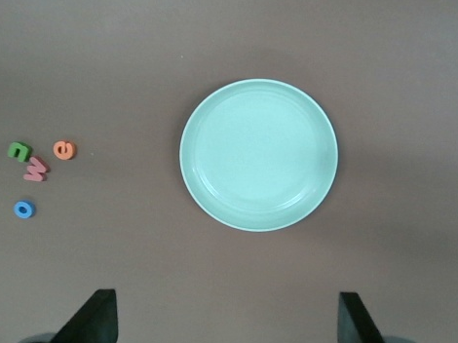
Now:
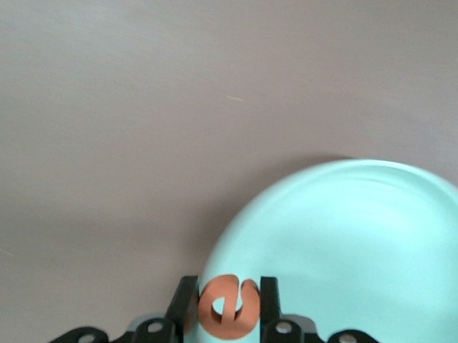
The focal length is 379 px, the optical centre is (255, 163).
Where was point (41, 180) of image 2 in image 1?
[99, 111]
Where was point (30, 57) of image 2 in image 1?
[82, 51]
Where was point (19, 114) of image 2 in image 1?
[83, 80]
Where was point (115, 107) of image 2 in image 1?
[126, 70]
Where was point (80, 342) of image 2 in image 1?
on the gripper
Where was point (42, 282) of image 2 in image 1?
[109, 160]
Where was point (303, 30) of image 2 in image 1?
[212, 13]
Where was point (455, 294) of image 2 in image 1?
[318, 146]
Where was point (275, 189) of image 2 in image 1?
[207, 100]
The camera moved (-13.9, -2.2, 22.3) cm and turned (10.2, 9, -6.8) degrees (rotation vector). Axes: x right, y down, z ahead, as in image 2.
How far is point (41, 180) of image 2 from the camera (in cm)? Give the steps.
Same point in image 1: (99, 111)
Lens distortion: small
With the camera's turn undone = (99, 111) rotated by (-10.2, -9, 6.8) degrees = (31, 154)
Disparity in y = 154 - 180 = -26 px
Pixels from centre = 154 - 163 = -9 px
Depth = (focal length * move down - pixels from centre * move ahead) / disparity = (379 * (-2.2) - (-9) * 22.3) / (-26) = (-833.8 - (-200.7)) / (-26) = -633.1 / (-26) = 24.4 cm
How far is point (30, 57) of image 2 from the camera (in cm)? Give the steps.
Same point in image 1: (82, 51)
Lens distortion: small
With the camera's turn undone = (82, 51) rotated by (-10.2, -9, 6.8) degrees = (25, 91)
Disparity in y = 91 - 57 = 34 px
Pixels from centre = 91 - 163 = -72 px
Depth = (focal length * move down - pixels from centre * move ahead) / disparity = (379 * (-2.2) - (-72) * 22.3) / 34 = (-833.8 - (-1605.6)) / 34 = 771.8 / 34 = 22.7 cm
